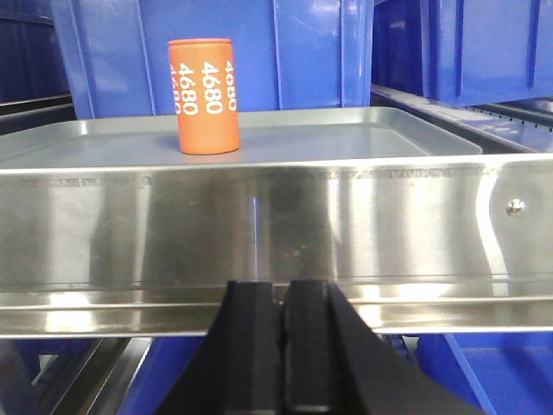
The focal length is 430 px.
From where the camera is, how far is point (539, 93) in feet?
1.906

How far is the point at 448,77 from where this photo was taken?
22.14 inches

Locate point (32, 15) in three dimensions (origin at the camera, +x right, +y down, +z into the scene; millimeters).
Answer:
(-453, -331, 803)

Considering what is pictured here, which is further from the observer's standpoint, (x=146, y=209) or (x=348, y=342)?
(x=146, y=209)

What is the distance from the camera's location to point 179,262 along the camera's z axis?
0.229m

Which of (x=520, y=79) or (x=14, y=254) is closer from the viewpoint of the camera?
(x=14, y=254)

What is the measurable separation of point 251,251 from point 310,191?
4.5 centimetres

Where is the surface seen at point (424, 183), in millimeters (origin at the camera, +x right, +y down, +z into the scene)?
(73, -5, 210)

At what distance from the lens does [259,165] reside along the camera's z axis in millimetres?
211

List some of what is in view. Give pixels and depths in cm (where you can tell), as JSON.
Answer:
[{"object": "orange capacitor", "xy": [206, 96], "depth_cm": 30.6}, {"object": "steel tray", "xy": [363, 139]}]

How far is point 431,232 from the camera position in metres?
0.219

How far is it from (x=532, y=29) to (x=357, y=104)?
27.4 cm

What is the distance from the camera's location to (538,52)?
55.4 cm

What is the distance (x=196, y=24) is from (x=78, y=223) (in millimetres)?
292

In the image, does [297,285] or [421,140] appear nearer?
[297,285]

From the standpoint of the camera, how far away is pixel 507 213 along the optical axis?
0.226m

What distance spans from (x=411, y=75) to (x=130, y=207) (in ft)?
1.715

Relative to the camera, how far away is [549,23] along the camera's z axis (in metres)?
0.542
